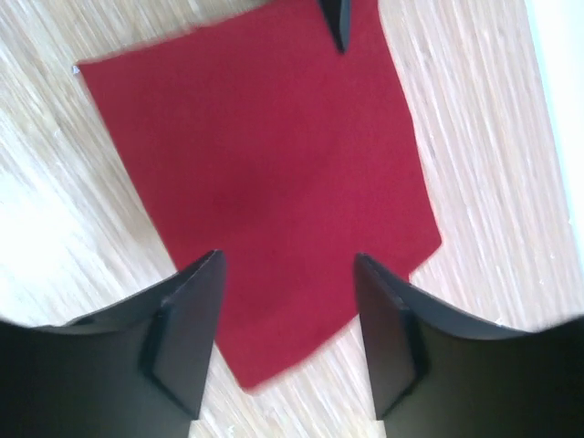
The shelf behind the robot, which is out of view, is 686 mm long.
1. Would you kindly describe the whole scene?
A dark red piece of cloth lies on a pale surface with a wood-grain look. Black gripper fingers reach in from the bottom corners, and a slim dark object touches the cloth near the top. A pale white area runs along the right edge.
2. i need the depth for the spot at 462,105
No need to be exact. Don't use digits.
Three hundred fifty millimetres
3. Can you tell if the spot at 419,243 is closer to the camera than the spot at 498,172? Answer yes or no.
Yes
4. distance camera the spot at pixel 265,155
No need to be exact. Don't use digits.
Two hundred forty-nine millimetres
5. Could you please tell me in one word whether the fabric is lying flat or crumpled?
Flat
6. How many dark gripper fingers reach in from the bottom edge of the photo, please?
Two fingers
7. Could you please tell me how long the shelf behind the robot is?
The shelf behind the robot is 686 mm long.
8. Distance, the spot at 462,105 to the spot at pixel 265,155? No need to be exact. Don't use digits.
Two hundred twenty-two millimetres
